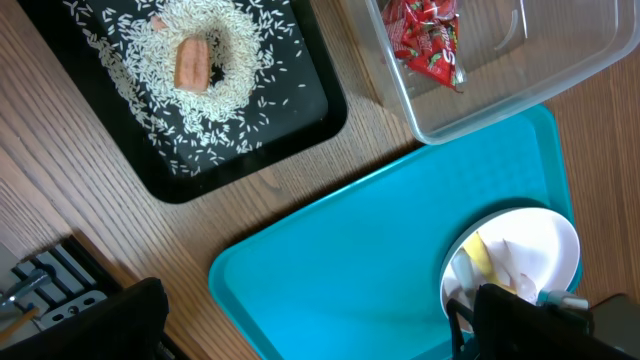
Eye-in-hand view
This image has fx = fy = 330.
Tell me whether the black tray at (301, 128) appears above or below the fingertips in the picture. Above.
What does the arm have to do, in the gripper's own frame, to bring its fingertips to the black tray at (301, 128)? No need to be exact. Left 2 centimeters, down 2 centimeters, forward 23 centimeters.
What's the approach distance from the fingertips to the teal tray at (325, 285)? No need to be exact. Roughly 22 centimeters.
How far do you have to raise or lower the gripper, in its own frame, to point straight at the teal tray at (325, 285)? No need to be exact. Down 21 centimeters.
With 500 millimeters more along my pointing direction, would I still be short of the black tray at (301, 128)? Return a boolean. False
